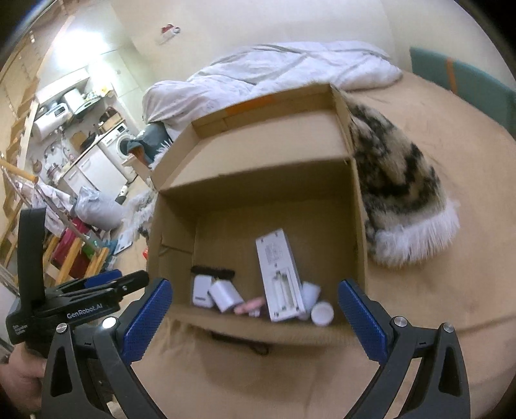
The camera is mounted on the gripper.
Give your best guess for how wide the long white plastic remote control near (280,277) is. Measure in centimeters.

4.6 centimeters

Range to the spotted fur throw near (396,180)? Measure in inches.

9.1 inches

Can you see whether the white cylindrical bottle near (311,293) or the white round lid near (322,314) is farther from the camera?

the white cylindrical bottle

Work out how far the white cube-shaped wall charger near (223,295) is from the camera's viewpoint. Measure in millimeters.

264 millimeters

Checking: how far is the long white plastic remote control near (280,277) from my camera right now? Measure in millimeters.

246 millimeters

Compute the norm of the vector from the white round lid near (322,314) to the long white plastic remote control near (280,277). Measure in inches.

2.9 inches

